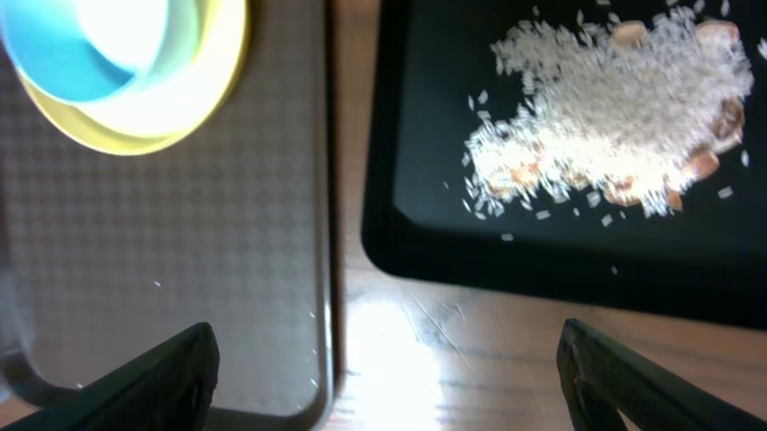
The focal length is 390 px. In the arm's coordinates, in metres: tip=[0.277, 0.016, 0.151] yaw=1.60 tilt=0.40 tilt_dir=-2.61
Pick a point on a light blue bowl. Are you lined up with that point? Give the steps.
Light blue bowl: at (54, 54)
Where the gripper would land: (430, 248)
Gap right in the image ≈ -0.249 m
Gap up in the image ≈ 0.126 m
Image right, in the arm's axes = (cos(yaw), sin(yaw)) = (cos(1.60), sin(1.60)) = (-0.029, 1.000)
Image up, in the arm's axes = (-sin(yaw), cos(yaw)) = (-1.000, -0.029)
Move = gap right × image right + gap up × image up = -0.249 × (-0.029, 1.000) + 0.126 × (-1.000, -0.029) = (-0.119, -0.253) m
New position = tip + move = (0.277, 0.016) + (-0.119, -0.253) = (0.158, -0.237) m
Length of the move = √((-0.119)² + (-0.253)²) = 0.280 m
Lined up (within 0.02 m)? 0.280 ≥ 0.02, so no
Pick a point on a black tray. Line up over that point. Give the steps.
Black tray: at (688, 258)
Where the gripper would land: (430, 248)
Gap right in the image ≈ 0.148 m
Gap up in the image ≈ 0.000 m
Image right, in the arm's axes = (cos(yaw), sin(yaw)) = (cos(1.60), sin(1.60)) = (-0.029, 1.000)
Image up, in the arm's axes = (-sin(yaw), cos(yaw)) = (-1.000, -0.029)
Move = gap right × image right + gap up × image up = 0.148 × (-0.029, 1.000) + 0.000 × (-1.000, -0.029) = (-0.004, 0.148) m
New position = tip + move = (0.277, 0.016) + (-0.004, 0.148) = (0.273, 0.164) m
Length of the move = √((-0.004)² + 0.148²) = 0.148 m
Lined up to begin with (within 0.02 m)? 0.148 ≥ 0.02, so no
